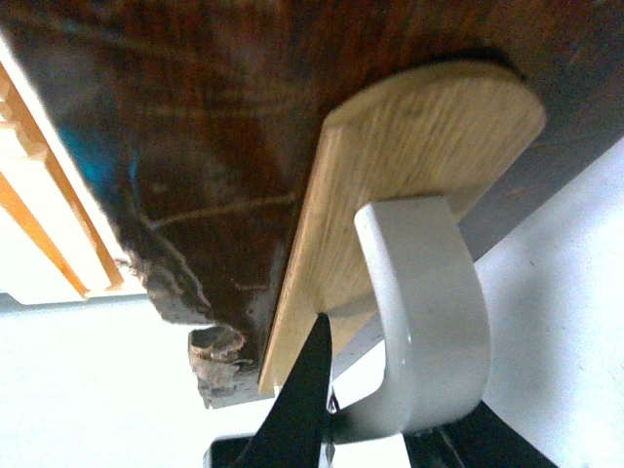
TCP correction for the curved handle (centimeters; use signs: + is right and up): (0.9, 3.4)
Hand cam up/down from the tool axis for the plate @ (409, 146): up
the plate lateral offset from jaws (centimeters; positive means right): 0.5
